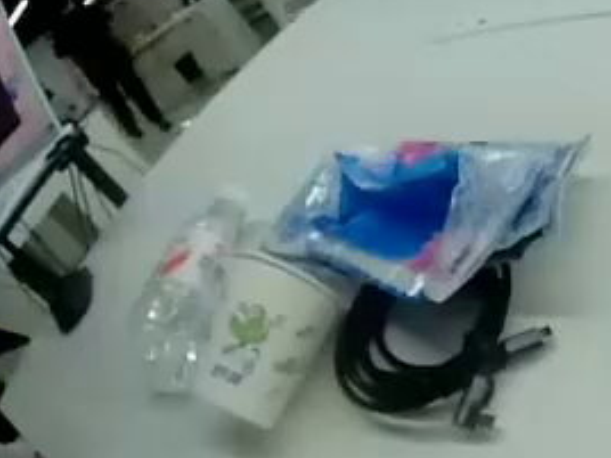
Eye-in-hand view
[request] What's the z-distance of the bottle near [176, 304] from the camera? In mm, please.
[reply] 323 millimetres.
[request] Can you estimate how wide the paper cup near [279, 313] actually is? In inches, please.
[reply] 2.2 inches, roughly.
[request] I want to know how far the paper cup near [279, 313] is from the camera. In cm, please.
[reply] Maybe 24.4 centimetres.
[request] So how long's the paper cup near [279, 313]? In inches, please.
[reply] 3.2 inches or so.
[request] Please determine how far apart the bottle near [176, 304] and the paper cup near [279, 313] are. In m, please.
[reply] Straight line: 0.120 metres.
